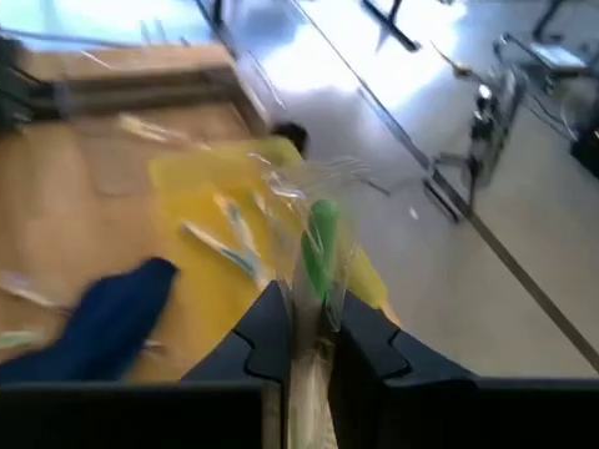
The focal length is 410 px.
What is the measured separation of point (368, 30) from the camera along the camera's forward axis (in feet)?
9.83

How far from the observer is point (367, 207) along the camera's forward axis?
1.81m

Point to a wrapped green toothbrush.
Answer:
(320, 255)

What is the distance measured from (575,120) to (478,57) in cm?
78.8

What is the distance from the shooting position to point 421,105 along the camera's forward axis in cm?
247.4

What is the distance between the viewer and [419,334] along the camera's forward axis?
1.46 metres

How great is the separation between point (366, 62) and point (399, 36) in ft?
1.89

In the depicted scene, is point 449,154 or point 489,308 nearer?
point 489,308

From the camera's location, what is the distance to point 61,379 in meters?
0.33

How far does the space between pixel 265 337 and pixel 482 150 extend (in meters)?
1.92

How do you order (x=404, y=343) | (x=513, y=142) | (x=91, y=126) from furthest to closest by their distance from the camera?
(x=513, y=142) → (x=91, y=126) → (x=404, y=343)

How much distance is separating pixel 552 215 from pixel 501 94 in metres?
0.74

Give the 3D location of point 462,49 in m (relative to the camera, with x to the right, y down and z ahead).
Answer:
(1.194, -1.295, 3.067)

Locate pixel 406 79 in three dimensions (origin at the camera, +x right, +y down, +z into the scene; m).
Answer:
(0.678, -0.934, 2.649)

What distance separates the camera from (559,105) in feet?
9.36

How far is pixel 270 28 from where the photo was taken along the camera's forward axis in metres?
2.67

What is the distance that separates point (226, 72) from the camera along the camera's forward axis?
692 mm

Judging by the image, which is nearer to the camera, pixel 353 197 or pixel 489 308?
pixel 489 308
